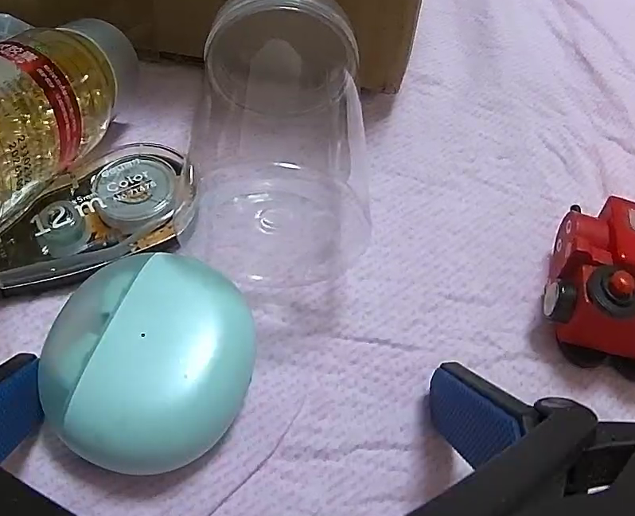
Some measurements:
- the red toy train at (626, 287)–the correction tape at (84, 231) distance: 0.154 metres
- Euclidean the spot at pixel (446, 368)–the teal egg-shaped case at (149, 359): 0.070 metres
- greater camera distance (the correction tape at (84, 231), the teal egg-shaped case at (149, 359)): the correction tape
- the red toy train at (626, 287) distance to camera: 0.149 metres
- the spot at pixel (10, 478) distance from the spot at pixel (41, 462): 0.076 metres
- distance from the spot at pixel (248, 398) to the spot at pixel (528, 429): 0.077 metres
